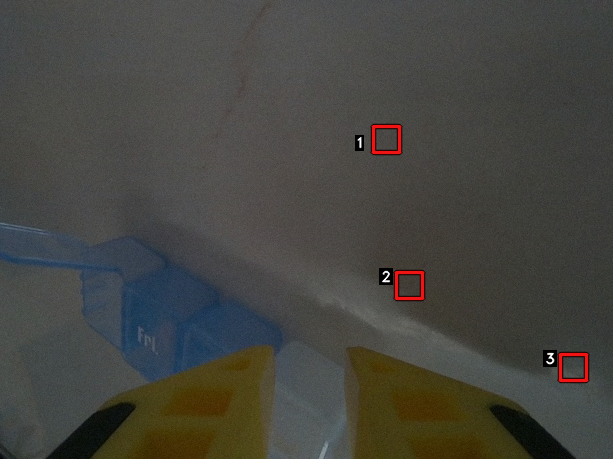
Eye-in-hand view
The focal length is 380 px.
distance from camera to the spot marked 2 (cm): 10.1
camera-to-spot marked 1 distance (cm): 9.3
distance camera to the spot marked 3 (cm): 8.6
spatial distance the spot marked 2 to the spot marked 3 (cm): 4.1
